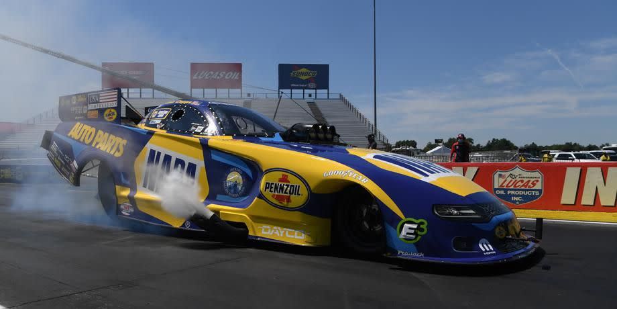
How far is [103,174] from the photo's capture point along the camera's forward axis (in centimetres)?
649

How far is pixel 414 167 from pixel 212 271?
196cm

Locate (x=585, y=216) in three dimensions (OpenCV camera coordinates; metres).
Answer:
(4.56, 1.02, 7.72)

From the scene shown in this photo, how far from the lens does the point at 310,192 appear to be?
429 cm

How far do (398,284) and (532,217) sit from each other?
5901 millimetres

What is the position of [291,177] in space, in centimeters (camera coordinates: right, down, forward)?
(-16, 22, 439)

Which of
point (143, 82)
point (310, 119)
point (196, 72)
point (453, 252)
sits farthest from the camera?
point (196, 72)

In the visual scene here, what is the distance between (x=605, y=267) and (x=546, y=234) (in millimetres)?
1947

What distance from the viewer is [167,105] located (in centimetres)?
620

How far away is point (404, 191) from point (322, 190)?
2.54ft

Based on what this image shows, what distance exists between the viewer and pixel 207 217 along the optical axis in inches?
192

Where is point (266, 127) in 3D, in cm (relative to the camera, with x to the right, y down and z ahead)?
(-51, -33, 572)

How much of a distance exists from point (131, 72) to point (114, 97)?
42.9 metres

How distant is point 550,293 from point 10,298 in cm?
366

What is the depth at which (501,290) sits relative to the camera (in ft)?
10.8

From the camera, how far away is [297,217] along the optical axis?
4383 mm

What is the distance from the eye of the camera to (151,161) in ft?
18.8

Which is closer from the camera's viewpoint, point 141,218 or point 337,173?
point 337,173

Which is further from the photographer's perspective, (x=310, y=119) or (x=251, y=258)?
(x=310, y=119)

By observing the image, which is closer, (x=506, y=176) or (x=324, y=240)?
(x=324, y=240)

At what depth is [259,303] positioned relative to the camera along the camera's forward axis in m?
3.02

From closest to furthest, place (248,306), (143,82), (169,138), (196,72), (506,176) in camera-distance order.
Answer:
(248,306), (169,138), (506,176), (143,82), (196,72)

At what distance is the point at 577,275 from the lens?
12.6ft
